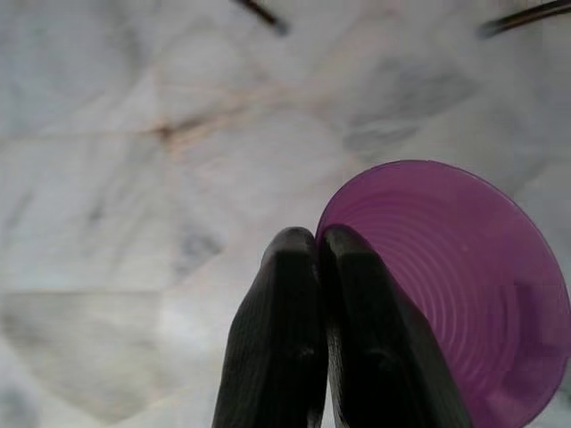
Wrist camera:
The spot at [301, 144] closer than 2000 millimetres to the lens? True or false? true
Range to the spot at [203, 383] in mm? approximately 758 millimetres
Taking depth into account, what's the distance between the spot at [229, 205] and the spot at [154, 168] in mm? approximately 185 millimetres
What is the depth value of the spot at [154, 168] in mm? approximately 784 millimetres
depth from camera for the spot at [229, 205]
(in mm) approximately 767 millimetres
